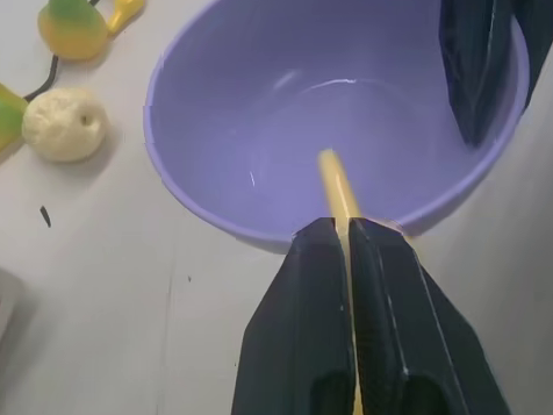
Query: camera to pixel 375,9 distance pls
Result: 18 cm
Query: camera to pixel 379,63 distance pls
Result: 19 cm
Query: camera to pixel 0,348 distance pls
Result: 35 cm
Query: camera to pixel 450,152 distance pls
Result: 16 cm
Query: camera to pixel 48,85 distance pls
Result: 46 cm
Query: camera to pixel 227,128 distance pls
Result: 19 cm
